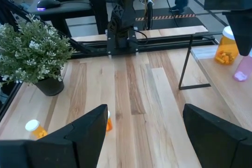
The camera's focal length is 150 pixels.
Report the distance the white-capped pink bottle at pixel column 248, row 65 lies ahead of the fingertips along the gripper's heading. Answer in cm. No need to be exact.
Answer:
15 centimetres
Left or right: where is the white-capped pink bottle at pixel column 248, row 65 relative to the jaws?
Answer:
Right
